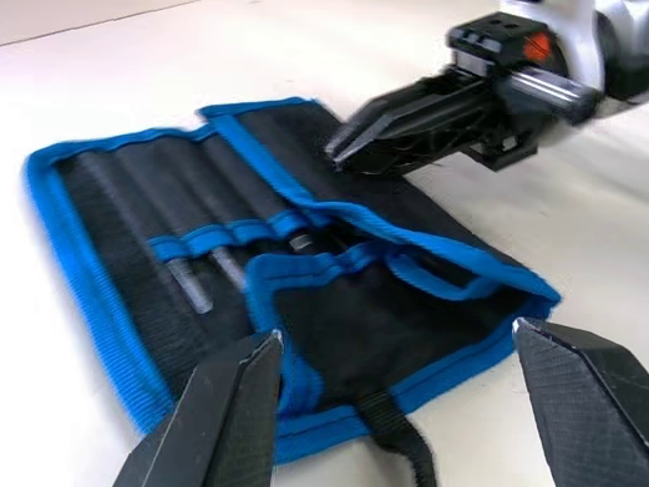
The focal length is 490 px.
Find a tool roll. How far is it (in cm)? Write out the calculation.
Position in the image: (201, 238)
Endpoints: (26, 166), (461, 381)
Span in pixels = sqrt((461 - 26)^2 + (381 - 166)^2) = 485 px
True span: about 18.0 cm
Distance = focal length * true span / span in pixels = 490 * 18.0 / 485 = 18.2 cm
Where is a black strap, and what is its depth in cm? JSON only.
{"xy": [386, 421], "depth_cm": 14.7}
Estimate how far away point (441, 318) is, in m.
0.180
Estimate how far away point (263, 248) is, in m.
0.183
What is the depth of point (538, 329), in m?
0.093
